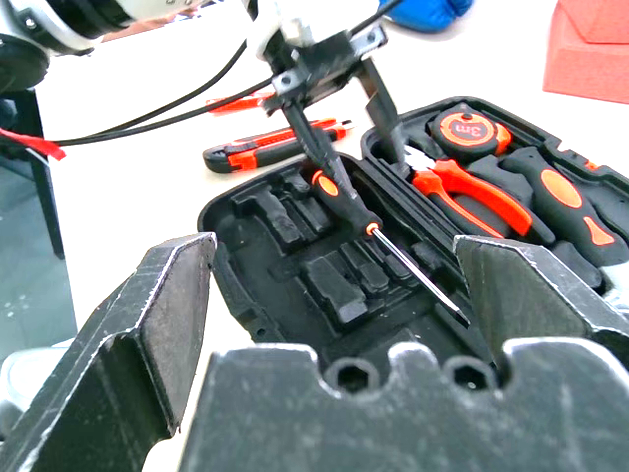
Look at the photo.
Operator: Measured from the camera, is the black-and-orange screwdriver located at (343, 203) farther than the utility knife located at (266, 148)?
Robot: no
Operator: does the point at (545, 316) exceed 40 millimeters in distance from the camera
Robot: yes
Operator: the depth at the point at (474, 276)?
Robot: approximately 95 millimeters
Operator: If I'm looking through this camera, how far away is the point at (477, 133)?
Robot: approximately 339 millimeters
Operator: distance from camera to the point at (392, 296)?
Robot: approximately 252 millimeters
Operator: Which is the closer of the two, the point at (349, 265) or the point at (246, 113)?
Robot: the point at (349, 265)
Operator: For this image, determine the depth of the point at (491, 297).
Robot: approximately 86 millimeters
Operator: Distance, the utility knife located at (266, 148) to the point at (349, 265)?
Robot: approximately 152 millimeters
